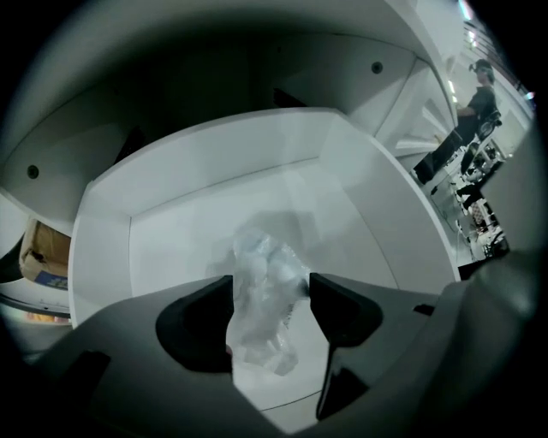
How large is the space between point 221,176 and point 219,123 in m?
0.07

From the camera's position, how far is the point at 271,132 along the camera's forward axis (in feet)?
0.41

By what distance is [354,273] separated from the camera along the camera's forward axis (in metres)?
0.12

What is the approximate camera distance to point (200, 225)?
0.14 metres

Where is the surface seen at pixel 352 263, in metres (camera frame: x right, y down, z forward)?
(0.090, 0.055, 0.129)

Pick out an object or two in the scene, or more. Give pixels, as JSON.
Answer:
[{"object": "wad", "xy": [265, 300]}]

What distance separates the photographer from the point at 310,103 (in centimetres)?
18.2

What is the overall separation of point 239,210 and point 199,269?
7.9 cm

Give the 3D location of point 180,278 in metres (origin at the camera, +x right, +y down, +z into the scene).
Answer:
(-0.101, 0.067, 0.113)

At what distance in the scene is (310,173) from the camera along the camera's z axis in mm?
177

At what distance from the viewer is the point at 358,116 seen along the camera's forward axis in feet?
0.40

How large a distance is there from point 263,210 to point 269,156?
0.07 meters

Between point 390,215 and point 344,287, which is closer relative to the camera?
point 344,287

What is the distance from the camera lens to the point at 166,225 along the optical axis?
0.14 meters

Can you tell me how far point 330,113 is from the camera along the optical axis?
0.411 ft

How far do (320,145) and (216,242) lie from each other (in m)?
0.19

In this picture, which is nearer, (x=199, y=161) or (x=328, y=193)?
(x=199, y=161)
